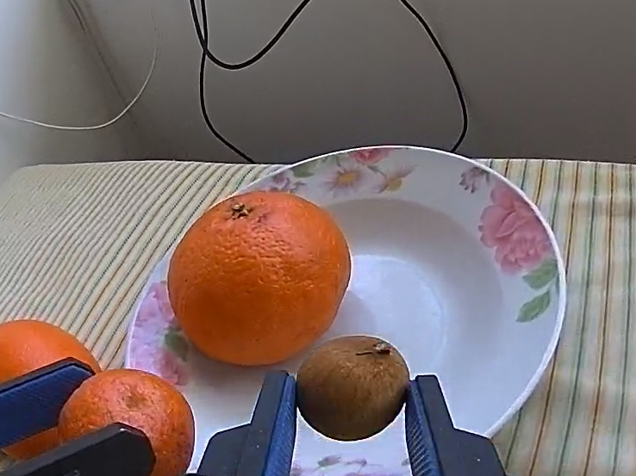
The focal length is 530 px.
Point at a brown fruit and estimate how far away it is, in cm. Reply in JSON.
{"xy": [352, 388], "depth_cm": 11.4}
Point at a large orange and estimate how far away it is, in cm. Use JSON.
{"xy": [260, 278], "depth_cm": 18.4}
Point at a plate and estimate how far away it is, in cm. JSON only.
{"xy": [523, 263], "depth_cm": 19.3}
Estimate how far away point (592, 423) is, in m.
0.167
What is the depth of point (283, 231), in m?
0.194
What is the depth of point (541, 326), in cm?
16.7
